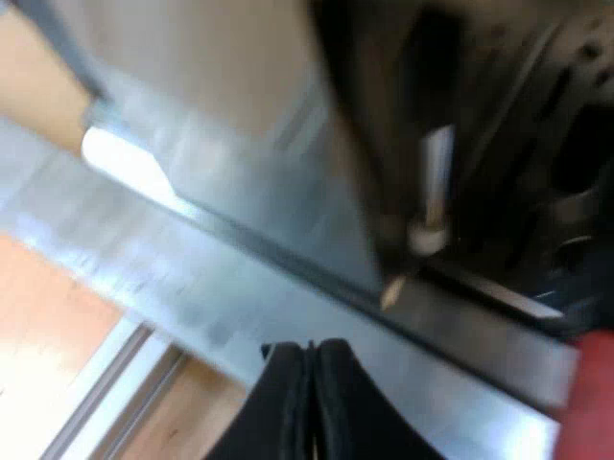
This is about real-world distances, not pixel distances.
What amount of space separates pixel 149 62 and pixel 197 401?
0.168 metres

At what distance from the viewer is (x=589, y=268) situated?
0.232 meters

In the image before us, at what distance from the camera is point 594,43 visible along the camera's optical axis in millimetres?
273

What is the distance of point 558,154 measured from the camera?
0.829ft

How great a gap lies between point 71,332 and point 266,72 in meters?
0.219

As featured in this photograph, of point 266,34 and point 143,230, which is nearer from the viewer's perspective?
point 266,34

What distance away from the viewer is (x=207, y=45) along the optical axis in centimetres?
16.2

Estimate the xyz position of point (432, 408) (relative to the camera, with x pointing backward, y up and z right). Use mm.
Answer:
(-221, -62, 44)

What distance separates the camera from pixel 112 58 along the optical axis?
209mm

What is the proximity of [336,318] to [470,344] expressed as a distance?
0.178 feet

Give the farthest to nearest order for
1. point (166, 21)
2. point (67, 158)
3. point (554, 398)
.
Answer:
point (67, 158)
point (554, 398)
point (166, 21)

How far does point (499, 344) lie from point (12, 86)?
352 millimetres

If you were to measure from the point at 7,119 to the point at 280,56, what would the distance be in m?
0.240

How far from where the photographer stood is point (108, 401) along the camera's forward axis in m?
0.268

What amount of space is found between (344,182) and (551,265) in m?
0.104

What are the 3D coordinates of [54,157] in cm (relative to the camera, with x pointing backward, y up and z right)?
(-30.4, 4.5, -13.5)

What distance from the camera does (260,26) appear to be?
0.140m

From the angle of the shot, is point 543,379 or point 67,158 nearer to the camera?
point 543,379

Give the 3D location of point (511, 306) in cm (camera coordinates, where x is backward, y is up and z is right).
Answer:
(-23.1, -2.4, 7.8)

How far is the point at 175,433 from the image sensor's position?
0.936ft

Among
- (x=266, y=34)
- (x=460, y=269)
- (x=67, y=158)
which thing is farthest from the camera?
(x=67, y=158)

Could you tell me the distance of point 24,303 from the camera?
1.076 ft
